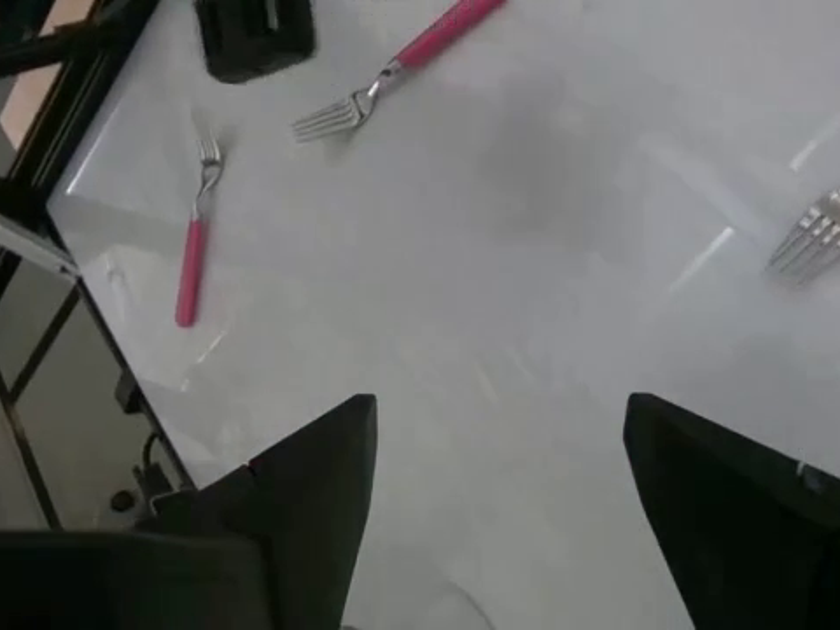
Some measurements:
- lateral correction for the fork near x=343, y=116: Left by 91 mm
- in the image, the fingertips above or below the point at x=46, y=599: Above
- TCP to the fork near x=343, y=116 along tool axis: 375 mm
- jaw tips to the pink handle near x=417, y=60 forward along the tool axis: 354 mm
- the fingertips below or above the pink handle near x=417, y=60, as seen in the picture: Below
